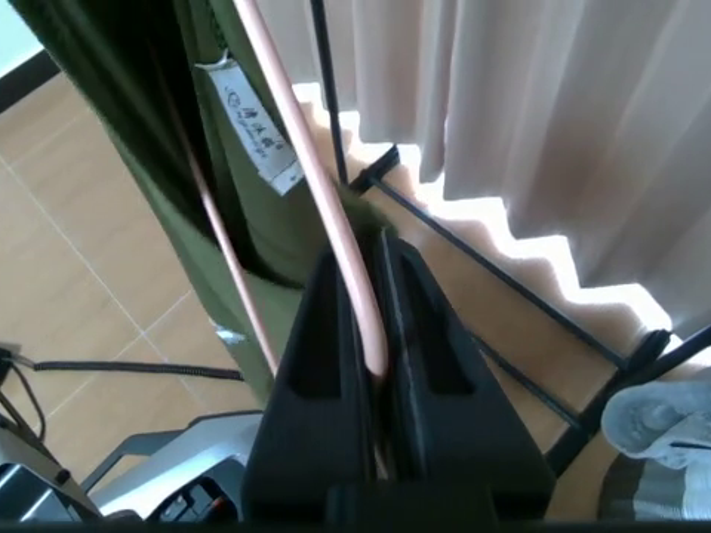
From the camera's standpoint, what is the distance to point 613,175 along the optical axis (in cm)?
83.9

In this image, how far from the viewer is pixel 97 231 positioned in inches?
49.69

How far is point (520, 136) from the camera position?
89.6 cm

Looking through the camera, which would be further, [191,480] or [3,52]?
[3,52]

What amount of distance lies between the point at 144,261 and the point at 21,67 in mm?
903

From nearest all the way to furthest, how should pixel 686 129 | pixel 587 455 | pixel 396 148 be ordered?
1. pixel 686 129
2. pixel 587 455
3. pixel 396 148

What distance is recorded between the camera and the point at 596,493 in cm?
85.6

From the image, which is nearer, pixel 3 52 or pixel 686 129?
pixel 686 129

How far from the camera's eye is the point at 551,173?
0.901 meters

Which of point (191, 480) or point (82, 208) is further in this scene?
point (82, 208)

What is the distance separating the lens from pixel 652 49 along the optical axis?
63.1 centimetres

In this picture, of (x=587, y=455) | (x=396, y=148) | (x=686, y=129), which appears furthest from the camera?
(x=396, y=148)

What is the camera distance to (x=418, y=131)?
1078mm

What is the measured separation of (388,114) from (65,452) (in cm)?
103.9

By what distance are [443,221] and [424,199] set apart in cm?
7.6

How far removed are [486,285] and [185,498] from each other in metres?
0.700

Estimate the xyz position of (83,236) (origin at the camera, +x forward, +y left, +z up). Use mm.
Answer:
(1264, 735, 82)

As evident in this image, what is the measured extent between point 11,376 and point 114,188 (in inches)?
21.55

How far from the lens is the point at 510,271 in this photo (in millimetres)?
1044

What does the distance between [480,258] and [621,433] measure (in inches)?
20.54

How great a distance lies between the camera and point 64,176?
1.360m

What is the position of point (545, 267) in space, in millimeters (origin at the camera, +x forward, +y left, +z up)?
(1037, -399, -2)

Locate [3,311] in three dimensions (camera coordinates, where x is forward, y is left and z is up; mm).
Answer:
(1205, 920, -118)
